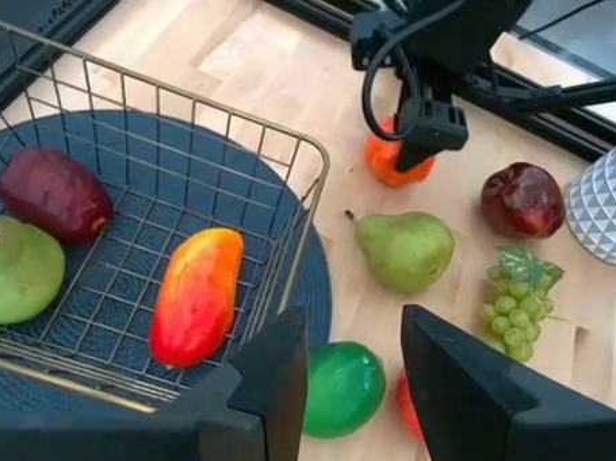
1. Which side should I shove the red-orange mango from, right or left, so it slides out of the frame across the closer side edge?
right
2. If this photo were placed immediately to the right of another photo, would the red-orange mango be closer to the join than to this photo's outer edge?
yes
3. If a pan meant to centre the green pear went the right way but far too far, which edge of the view would the green pear drift toward, left or right?
right
4. Suppose a fan blew on the dark red fruit at x=54, y=192 from the side that faces away from the centre of the picture. Which way would it get pushed, left or right?
right
5. Which way should the dark red fruit at x=54, y=192 be pushed to move it toward the nearest side edge of the photo, left or right?
left
6. Looking from the bottom of the picture upward, is the red-orange mango seen later than the dark red fruit at x=54, y=192?
no
